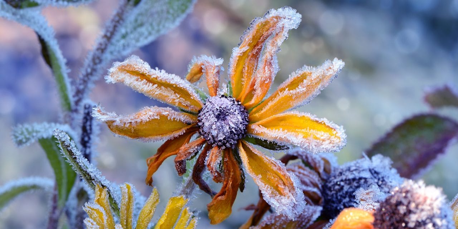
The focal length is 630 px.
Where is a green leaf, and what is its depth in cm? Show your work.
Position in the image: (85, 167)
Edge pixels: (54, 131), (119, 215)
Span in pixels = √((119 - 54)² + (215 - 131)²) = 106 px
Real span ≈ 3.0 cm
Distance from the camera = focal length · real span / span in pixels = 630 · 3.0 / 106 = 17.8 cm
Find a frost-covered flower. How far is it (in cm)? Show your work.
Position in the image: (233, 117)
Edge pixels: (96, 117), (341, 127)
Span in pixels = √((341 - 96)² + (127 - 117)²) = 245 px
Real span ≈ 7.1 cm
Distance from the camera = focal length · real span / span in pixels = 630 · 7.1 / 245 = 18.3 cm
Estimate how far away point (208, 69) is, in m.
0.191
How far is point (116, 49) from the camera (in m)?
0.243
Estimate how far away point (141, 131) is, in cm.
18.1
